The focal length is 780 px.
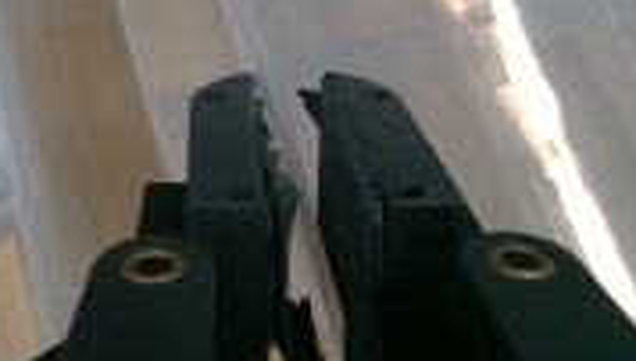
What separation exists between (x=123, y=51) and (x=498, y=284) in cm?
24.6

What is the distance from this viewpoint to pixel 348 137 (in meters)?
0.089

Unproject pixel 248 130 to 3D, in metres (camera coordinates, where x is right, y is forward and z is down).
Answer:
(-0.008, 0.091, -0.006)

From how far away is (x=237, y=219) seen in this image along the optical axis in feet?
0.251

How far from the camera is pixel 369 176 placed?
8.2 cm

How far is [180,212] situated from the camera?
0.083 metres

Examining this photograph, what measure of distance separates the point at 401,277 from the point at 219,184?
0.020m

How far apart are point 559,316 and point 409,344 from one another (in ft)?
0.061

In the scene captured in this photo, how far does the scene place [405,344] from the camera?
8.0cm

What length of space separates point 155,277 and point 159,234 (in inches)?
0.57

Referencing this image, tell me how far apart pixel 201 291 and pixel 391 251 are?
0.067 ft

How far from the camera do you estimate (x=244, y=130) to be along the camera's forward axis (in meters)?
0.091

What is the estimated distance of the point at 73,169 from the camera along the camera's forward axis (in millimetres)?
272

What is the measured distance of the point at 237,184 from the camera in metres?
0.080

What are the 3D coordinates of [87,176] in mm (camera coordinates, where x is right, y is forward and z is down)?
(-83, 273, -1)

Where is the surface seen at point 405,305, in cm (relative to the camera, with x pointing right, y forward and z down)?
(0.8, 7.9, 1.2)

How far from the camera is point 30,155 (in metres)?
0.181
